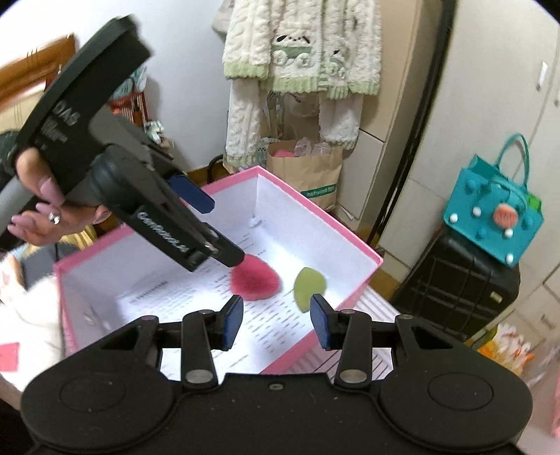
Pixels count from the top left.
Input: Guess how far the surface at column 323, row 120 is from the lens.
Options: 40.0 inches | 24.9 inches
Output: 40.0 inches
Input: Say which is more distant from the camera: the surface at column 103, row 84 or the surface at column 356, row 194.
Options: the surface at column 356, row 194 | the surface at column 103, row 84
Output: the surface at column 356, row 194
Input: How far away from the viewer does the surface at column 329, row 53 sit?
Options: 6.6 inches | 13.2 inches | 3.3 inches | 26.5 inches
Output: 26.5 inches
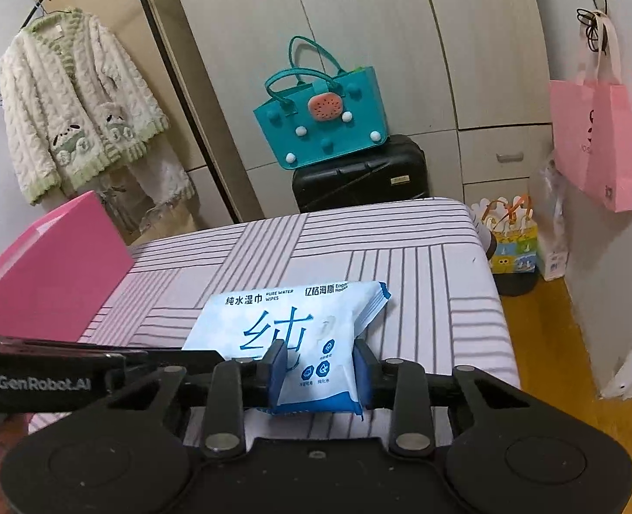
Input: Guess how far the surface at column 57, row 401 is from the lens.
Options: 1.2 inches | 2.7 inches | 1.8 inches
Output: 2.7 inches
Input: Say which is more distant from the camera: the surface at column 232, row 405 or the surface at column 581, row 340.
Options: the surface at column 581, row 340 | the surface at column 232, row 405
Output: the surface at column 581, row 340
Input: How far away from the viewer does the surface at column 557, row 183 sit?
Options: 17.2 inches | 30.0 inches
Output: 30.0 inches
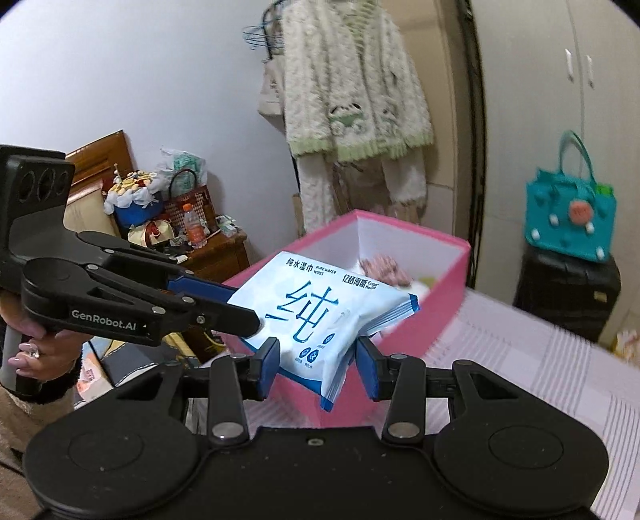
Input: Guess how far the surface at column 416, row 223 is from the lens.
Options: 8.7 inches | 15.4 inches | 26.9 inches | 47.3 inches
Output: 47.3 inches
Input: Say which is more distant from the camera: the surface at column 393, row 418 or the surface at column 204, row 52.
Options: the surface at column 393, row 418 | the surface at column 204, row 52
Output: the surface at column 204, row 52
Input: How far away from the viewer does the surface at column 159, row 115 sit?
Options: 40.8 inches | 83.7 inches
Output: 40.8 inches
